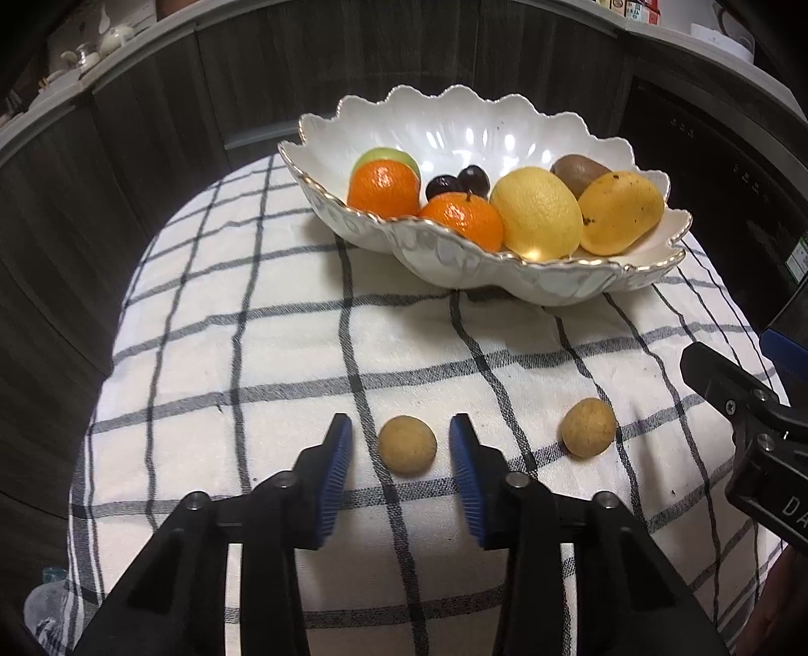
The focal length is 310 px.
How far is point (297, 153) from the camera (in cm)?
16.1
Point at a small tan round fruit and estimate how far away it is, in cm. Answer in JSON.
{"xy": [408, 447], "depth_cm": 10.9}
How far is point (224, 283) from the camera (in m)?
0.180
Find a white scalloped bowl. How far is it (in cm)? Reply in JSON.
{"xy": [450, 130], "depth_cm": 25.9}
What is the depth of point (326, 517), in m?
0.074
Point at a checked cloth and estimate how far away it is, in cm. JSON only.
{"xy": [259, 326], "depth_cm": 16.0}
